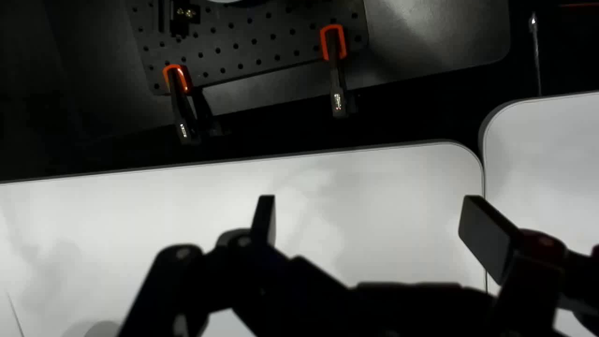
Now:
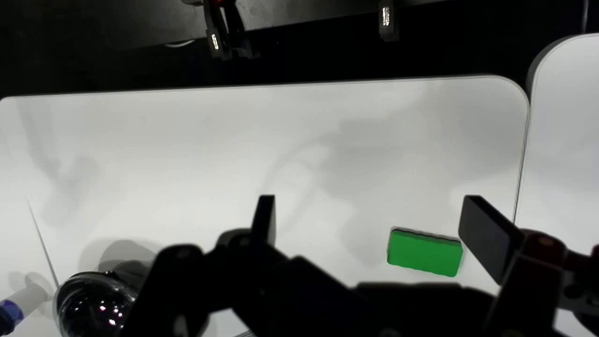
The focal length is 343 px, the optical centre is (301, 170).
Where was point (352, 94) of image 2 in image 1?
[319, 164]
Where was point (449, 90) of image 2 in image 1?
[408, 155]
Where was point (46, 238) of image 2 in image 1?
[25, 325]
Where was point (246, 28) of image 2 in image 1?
[214, 113]
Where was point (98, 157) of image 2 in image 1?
[77, 239]
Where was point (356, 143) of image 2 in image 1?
[329, 209]
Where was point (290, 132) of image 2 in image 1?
hidden
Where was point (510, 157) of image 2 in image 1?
hidden
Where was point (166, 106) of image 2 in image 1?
[143, 186]
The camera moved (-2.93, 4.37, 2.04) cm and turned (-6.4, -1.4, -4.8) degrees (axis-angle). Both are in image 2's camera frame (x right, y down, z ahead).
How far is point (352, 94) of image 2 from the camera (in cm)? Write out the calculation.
In image 1: (319, 164)
Lens distortion: small
With the camera's turn undone = (319, 164) rotated by (6.4, 1.4, 4.8) degrees = (330, 127)
Parallax in y = 127 - 94 = 33 px
Pixels from centre = 127 - 170 = -43 px
Depth = (focal length × move down - pixels from centre × move ahead) / parallax = (343 × 4.37 - (-43) × 2.04) / 33 = (1498.91 - (-87.72)) / 33 = 1586.63 / 33 = 48.1 cm
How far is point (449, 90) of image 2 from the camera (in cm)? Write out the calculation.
In image 1: (408, 155)
Lens distortion: small
With the camera's turn undone = (408, 155) rotated by (6.4, 1.4, 4.8) degrees = (421, 126)
Parallax in y = 126 - 90 = 36 px
Pixels from centre = 126 - 170 = -44 px
Depth = (focal length × move down - pixels from centre × move ahead) / parallax = (343 × 4.37 - (-44) × 2.04) / 36 = (1498.91 - (-89.76)) / 36 = 1588.67 / 36 = 44.1 cm
